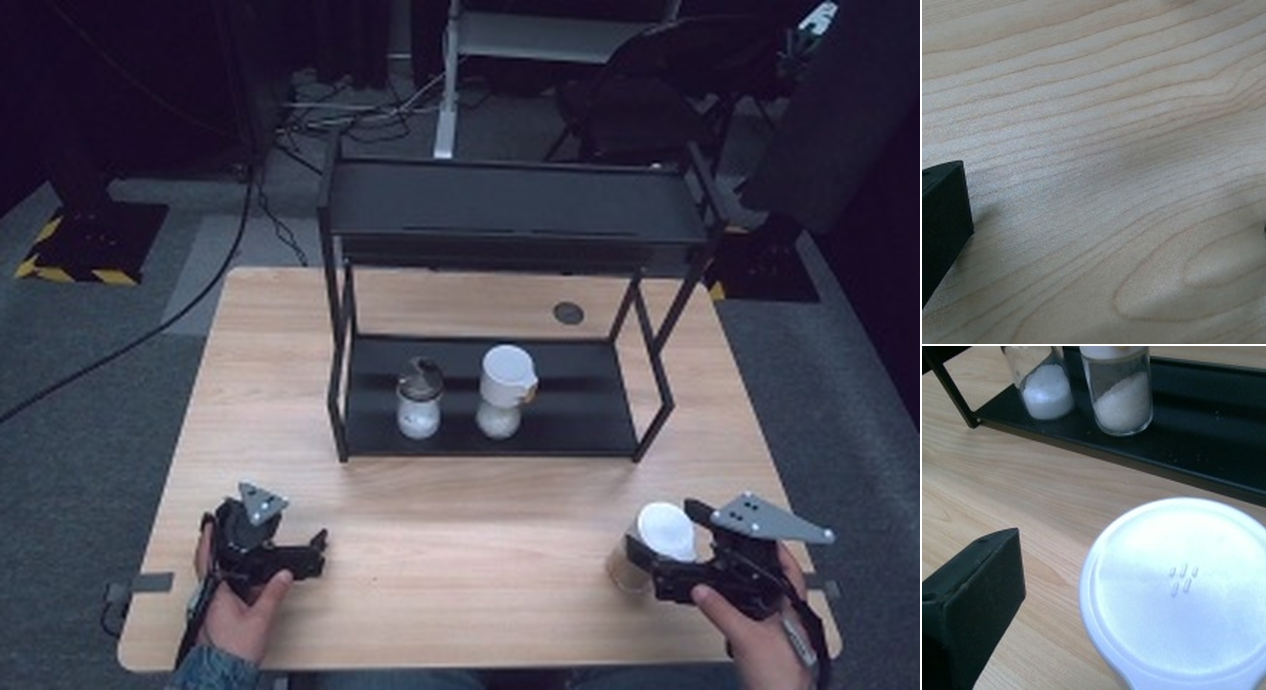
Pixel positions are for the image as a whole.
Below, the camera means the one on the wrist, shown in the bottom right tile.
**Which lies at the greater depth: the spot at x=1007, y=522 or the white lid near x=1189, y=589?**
The spot at x=1007, y=522.

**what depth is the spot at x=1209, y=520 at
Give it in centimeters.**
9.4cm.

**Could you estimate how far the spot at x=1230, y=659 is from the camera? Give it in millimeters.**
71mm.

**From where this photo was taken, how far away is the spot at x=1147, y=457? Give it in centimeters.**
29.1cm.

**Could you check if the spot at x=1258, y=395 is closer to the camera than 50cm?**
Yes.

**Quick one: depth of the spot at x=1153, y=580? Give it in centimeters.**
8.8cm.

